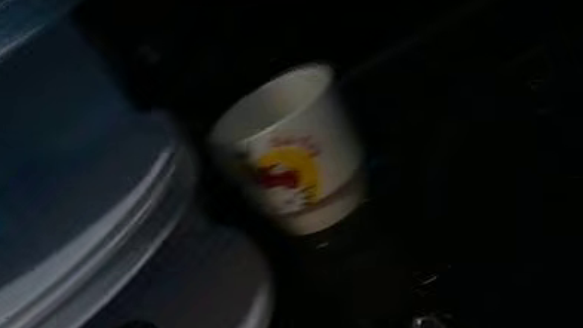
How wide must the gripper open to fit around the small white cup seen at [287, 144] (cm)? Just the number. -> 7.9
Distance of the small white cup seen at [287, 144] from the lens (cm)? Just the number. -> 36.7
